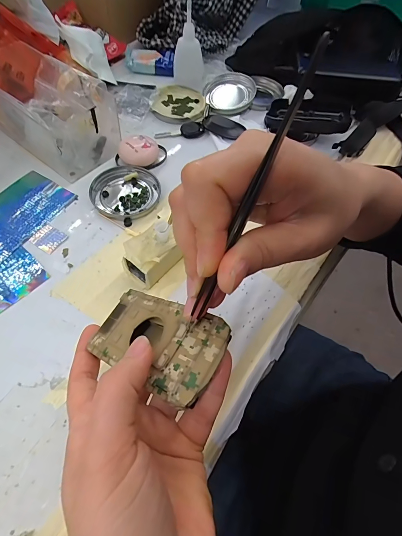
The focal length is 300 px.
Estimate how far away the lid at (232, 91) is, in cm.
45.9
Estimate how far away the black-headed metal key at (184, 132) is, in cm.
41.4
